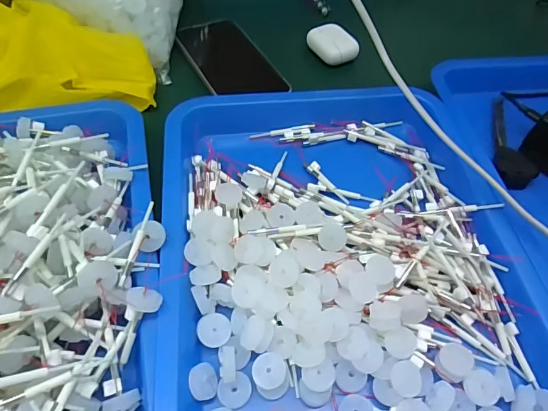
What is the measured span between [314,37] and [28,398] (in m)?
0.420

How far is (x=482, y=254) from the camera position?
11.62 inches

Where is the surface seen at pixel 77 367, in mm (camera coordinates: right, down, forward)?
(-107, 89, 231)

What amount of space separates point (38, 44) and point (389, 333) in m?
0.392

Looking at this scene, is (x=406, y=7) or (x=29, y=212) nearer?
(x=29, y=212)

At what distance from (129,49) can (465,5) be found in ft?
1.520

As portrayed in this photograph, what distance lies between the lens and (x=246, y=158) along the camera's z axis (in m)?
0.370

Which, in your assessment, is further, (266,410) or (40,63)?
(40,63)

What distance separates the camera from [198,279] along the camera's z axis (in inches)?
11.09

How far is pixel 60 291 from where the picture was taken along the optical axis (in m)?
0.243

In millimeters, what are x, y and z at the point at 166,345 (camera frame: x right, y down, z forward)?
(-65, 84, 250)

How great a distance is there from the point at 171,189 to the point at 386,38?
1.462ft

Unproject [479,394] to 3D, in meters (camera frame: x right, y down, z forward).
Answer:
(0.129, 0.119, 0.247)

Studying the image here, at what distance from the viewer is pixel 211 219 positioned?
30.4 cm

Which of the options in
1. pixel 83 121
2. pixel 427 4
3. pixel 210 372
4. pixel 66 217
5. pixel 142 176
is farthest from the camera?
pixel 427 4

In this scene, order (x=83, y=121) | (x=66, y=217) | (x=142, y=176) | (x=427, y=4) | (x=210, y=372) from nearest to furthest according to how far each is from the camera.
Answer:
(x=210, y=372) → (x=66, y=217) → (x=142, y=176) → (x=83, y=121) → (x=427, y=4)

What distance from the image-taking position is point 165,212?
0.306 metres

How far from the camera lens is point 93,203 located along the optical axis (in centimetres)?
29.8

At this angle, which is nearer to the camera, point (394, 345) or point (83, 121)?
point (394, 345)

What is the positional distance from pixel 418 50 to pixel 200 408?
0.564 meters

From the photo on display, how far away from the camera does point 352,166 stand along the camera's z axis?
37.1 cm

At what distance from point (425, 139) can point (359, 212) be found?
0.121 m

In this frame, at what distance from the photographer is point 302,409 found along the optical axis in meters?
0.255
